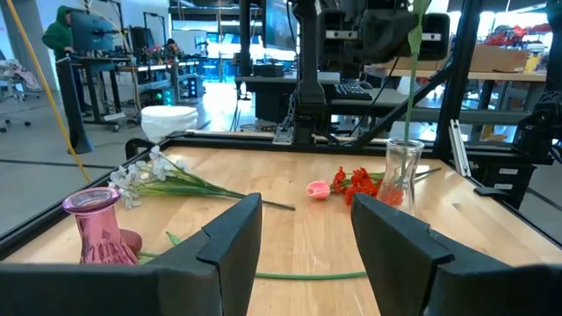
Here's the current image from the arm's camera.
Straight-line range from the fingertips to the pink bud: 40 centimeters.
